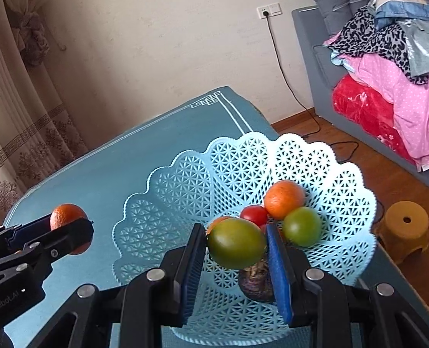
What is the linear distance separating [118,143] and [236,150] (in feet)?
1.404

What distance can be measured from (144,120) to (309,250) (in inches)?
60.83

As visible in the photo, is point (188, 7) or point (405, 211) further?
point (188, 7)

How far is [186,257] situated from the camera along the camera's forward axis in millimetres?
90

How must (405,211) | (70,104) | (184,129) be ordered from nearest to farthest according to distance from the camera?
1. (184,129)
2. (405,211)
3. (70,104)

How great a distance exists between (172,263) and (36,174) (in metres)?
1.065

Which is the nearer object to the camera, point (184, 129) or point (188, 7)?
point (184, 129)

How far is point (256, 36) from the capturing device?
4.590 ft

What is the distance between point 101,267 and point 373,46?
137.6cm

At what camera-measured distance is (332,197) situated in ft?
0.628

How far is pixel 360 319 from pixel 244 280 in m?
0.107

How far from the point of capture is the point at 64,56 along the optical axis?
3.935 feet

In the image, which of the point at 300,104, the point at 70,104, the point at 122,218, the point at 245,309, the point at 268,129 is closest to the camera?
the point at 245,309

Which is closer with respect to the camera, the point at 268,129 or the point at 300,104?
the point at 268,129

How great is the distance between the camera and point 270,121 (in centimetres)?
173.3

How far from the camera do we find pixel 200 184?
263mm

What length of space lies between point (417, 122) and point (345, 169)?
969 millimetres

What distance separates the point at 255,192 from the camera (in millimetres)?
253

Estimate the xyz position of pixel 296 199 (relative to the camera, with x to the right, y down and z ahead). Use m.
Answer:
(0.071, 0.022, 0.196)

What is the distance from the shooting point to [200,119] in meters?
0.492

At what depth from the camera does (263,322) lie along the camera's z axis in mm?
125

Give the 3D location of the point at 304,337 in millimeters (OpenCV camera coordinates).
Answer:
(61, 118, 130)

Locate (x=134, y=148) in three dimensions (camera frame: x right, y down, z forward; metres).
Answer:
(-0.184, -0.058, 0.516)
